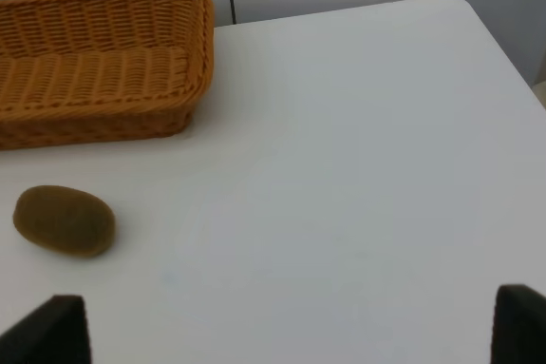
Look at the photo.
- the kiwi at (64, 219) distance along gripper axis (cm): 28.6
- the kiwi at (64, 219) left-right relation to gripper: left
